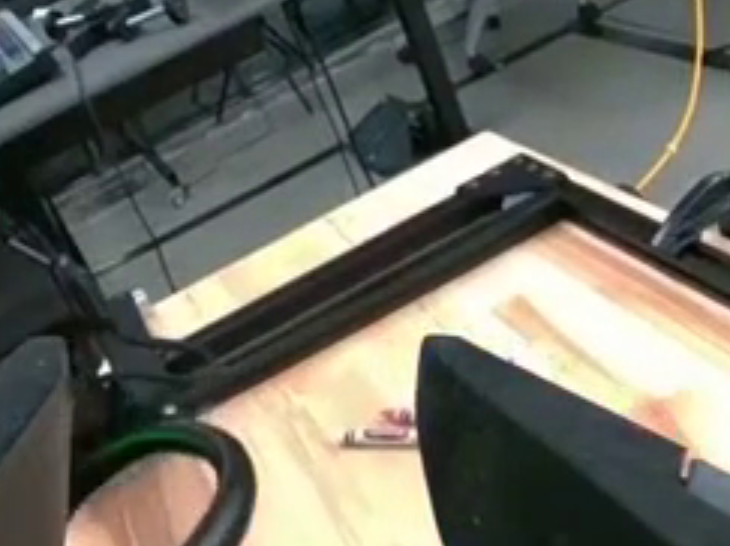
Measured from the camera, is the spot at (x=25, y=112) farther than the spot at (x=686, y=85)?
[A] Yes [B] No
[B] No
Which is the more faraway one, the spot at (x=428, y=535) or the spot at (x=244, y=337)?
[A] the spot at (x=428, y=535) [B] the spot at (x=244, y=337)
[B] the spot at (x=244, y=337)
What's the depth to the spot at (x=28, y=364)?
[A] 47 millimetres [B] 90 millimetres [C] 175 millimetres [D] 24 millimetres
[B] 90 millimetres
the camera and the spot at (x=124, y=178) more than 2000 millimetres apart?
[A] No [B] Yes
[B] Yes
